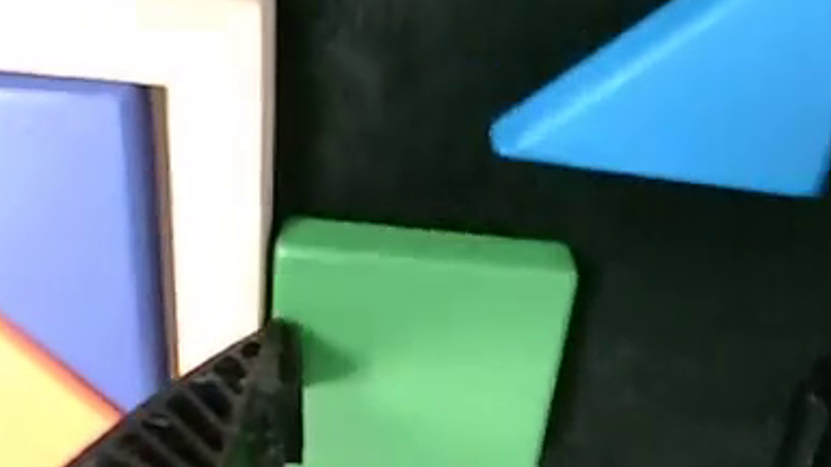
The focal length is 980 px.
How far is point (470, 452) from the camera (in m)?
0.131
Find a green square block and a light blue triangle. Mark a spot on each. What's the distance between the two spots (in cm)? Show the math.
Green square block: at (423, 357), depth ≈ 12.3 cm
Light blue triangle: at (747, 70), depth ≈ 9.8 cm
Difference across the image ≈ 4.5 cm
Depth difference = 12.3 - 9.8 = 2.5 cm
Straight-line distance = √(difference across the image² + depth difference²) = √(4.5² + 2.5²) = 5.1 cm
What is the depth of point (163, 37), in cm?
10.3
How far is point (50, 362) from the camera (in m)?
0.127
